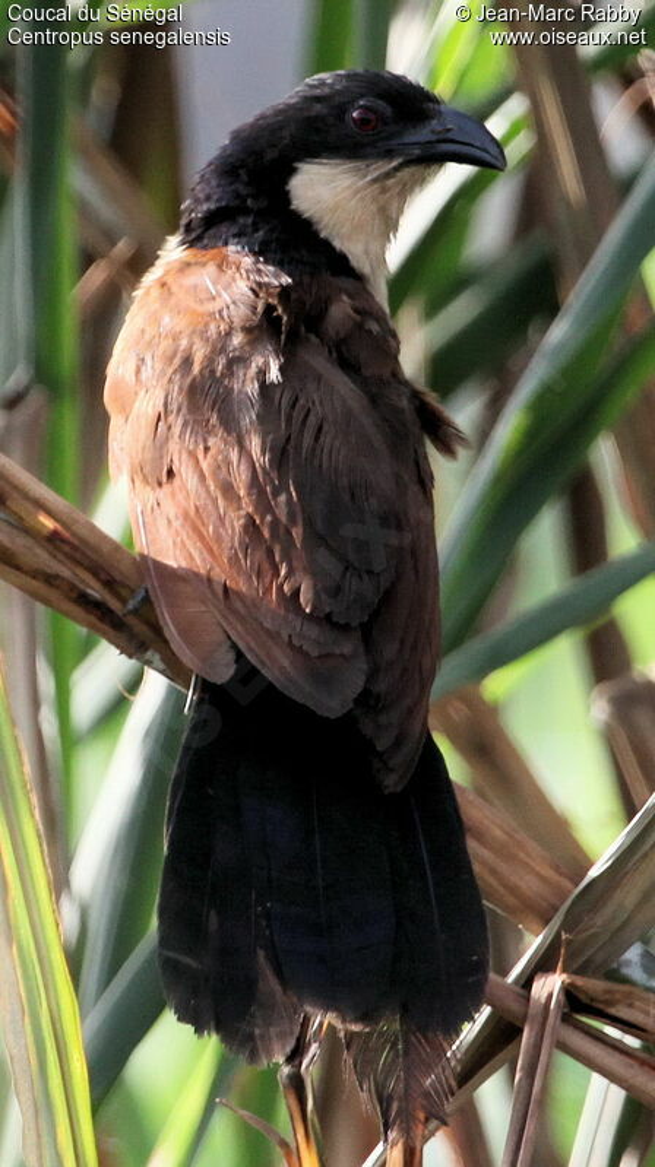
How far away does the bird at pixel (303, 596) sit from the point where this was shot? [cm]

73.8 centimeters

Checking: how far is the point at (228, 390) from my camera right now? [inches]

31.8 inches

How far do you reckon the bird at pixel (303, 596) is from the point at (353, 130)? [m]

0.283 meters

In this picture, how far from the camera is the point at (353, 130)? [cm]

95.4 centimeters

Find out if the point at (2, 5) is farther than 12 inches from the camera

Yes

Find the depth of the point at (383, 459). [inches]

31.5 inches

